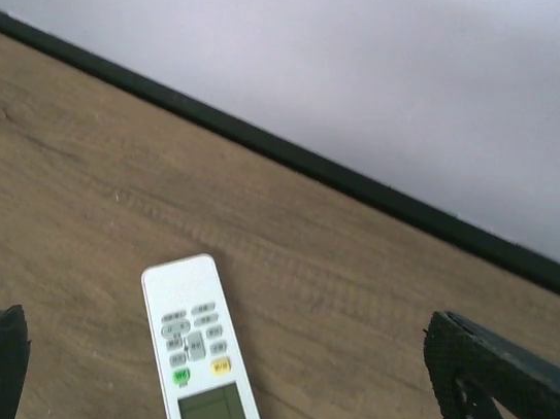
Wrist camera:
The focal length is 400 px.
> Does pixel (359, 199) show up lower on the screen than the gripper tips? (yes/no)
No.
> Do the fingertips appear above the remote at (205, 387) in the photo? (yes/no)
Yes.
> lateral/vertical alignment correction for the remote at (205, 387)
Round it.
2 cm to the left and 15 cm down, roughly.
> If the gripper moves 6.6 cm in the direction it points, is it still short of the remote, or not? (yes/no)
yes
